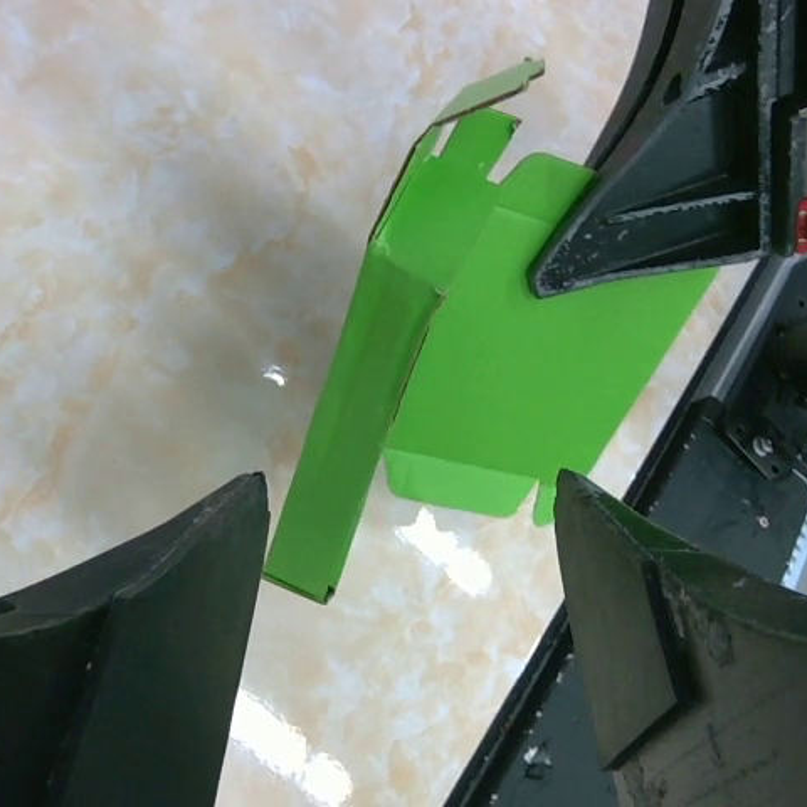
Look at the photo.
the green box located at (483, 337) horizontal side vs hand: Right.
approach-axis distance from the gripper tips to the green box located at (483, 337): 105 mm.
